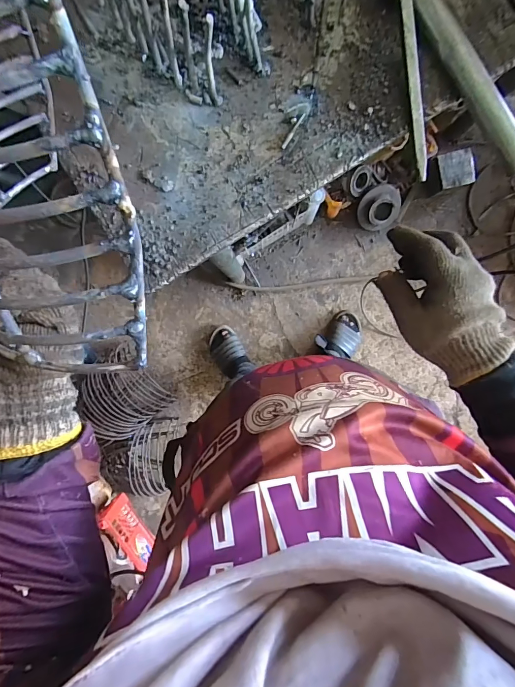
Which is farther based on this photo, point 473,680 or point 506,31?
point 506,31

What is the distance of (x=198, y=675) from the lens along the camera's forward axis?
0.468 feet

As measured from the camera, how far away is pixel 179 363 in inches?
50.19

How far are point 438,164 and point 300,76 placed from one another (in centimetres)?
92.4

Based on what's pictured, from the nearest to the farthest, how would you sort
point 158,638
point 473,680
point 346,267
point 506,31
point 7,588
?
1. point 473,680
2. point 158,638
3. point 7,588
4. point 506,31
5. point 346,267

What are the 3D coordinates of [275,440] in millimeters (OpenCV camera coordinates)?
(12, 66, 255)

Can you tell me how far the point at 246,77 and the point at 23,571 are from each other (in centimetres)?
42.5

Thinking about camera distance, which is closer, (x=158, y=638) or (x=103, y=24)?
(x=158, y=638)

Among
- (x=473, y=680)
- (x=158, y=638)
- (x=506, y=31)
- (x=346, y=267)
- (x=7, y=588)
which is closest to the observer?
(x=473, y=680)

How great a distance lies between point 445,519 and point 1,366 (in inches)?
10.55

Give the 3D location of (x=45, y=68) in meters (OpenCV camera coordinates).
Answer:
(-0.076, -0.098, 0.133)

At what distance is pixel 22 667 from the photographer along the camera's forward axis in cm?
23.1

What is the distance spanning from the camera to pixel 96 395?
3.731 feet

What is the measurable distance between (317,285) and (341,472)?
1.040m

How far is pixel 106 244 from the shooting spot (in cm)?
16.3

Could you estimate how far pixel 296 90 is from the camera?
0.342 m

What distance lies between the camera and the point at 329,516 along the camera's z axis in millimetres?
224

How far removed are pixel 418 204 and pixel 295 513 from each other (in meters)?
1.212

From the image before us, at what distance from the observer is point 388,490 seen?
23.2 cm

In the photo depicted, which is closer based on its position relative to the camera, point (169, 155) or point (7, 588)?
point (7, 588)

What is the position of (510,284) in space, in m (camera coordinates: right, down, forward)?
(0.818, -0.189, 1.205)

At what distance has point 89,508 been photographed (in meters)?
0.278

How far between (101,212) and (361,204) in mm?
959
